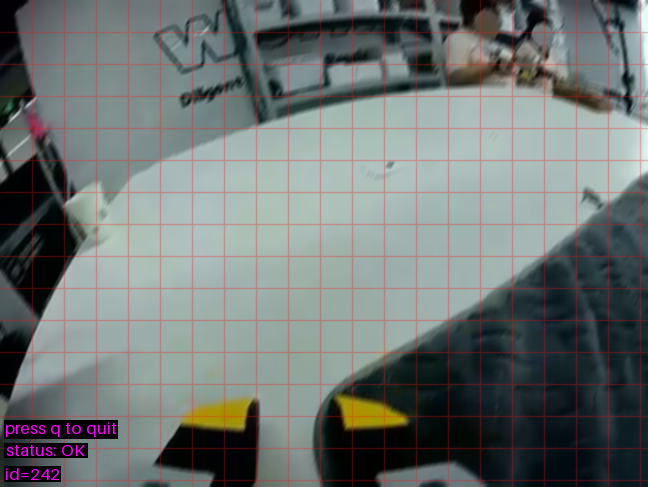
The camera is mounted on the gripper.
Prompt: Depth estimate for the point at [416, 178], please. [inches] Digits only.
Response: 12.2

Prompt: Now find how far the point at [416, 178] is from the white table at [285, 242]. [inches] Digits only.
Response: 6.5

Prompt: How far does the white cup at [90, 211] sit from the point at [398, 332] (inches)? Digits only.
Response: 17.6

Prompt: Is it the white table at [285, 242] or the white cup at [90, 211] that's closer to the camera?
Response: white table

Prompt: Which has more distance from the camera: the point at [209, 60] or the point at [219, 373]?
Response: point at [209, 60]

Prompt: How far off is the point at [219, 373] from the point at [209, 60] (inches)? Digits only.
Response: 100.6

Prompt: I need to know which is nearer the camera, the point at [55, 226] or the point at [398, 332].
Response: point at [398, 332]

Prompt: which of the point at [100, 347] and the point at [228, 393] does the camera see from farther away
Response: point at [100, 347]

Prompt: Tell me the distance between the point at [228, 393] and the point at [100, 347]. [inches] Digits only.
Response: 5.4

